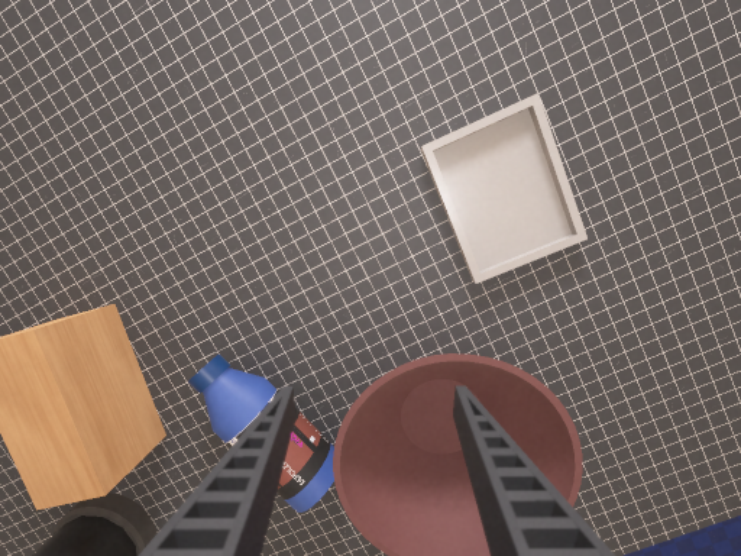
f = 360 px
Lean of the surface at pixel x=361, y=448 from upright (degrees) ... 33
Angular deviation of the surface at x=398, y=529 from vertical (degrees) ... 28
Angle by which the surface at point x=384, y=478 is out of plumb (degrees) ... 35
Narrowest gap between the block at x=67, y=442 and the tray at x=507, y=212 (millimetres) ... 286
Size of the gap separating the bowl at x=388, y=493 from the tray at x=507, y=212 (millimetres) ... 59
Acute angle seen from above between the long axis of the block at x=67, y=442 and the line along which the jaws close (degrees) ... 75
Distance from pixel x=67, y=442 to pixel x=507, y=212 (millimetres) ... 359
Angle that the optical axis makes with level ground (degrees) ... 80
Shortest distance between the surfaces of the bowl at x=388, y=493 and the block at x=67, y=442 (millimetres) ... 167
